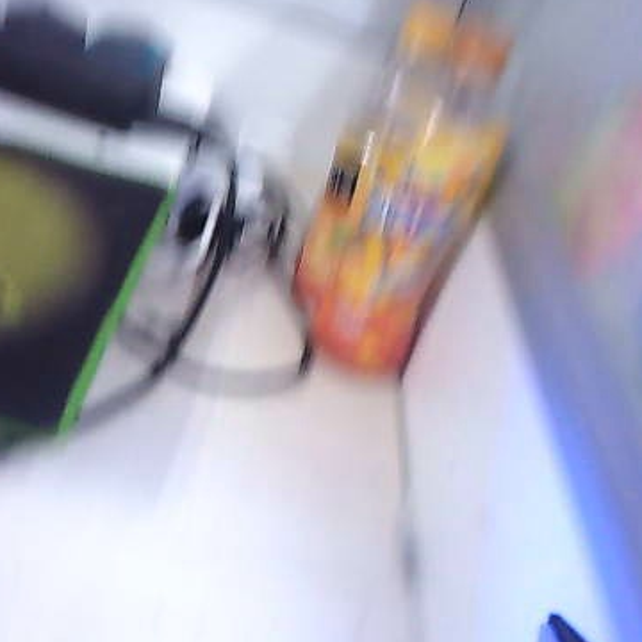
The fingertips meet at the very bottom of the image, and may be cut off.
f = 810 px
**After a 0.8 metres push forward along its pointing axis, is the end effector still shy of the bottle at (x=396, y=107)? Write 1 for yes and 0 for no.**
0

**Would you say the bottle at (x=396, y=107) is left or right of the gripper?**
Right.

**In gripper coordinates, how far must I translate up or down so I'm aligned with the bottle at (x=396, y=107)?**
Down: 0.062 metres.

